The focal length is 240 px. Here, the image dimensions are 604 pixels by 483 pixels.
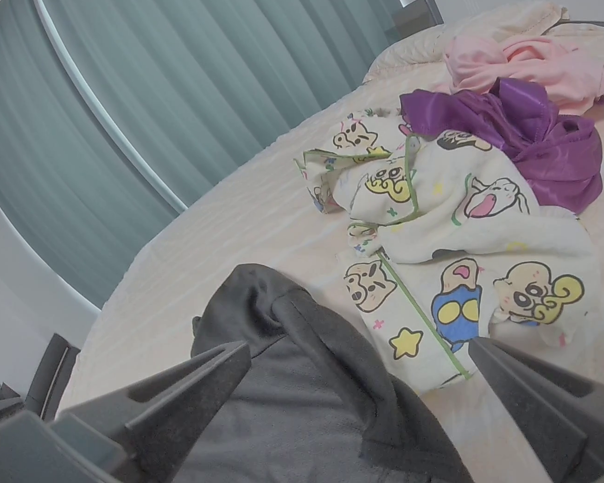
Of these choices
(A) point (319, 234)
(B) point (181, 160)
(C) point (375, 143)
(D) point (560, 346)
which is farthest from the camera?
(B) point (181, 160)

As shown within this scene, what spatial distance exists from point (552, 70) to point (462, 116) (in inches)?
4.56

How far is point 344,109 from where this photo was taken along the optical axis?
2.318 ft

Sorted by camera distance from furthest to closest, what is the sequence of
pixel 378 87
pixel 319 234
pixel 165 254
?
1. pixel 165 254
2. pixel 378 87
3. pixel 319 234

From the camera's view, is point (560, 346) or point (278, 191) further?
point (278, 191)

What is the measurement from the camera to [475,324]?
10.0cm

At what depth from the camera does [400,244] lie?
15.3 cm

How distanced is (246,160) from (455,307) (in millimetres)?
1459

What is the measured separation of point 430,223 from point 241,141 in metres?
1.405

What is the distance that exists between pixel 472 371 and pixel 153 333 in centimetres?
49.2

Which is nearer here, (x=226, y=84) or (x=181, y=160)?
(x=226, y=84)

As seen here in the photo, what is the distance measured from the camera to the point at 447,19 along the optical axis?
66.2 cm

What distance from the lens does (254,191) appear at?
1.987 ft

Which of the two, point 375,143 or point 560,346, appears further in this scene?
point 375,143

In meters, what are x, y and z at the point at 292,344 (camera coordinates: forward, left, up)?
(0.188, 0.009, -0.083)

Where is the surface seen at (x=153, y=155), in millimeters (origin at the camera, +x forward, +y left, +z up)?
(1335, 928, 500)

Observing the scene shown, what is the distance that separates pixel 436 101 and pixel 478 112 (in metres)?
0.037

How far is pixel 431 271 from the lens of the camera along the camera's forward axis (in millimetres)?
136

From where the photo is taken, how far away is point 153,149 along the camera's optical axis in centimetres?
131.7

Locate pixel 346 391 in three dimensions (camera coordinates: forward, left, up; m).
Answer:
(0.121, -0.022, -0.084)

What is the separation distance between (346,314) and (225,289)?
0.155 metres

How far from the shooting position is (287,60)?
110.3cm

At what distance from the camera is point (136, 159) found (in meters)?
1.324
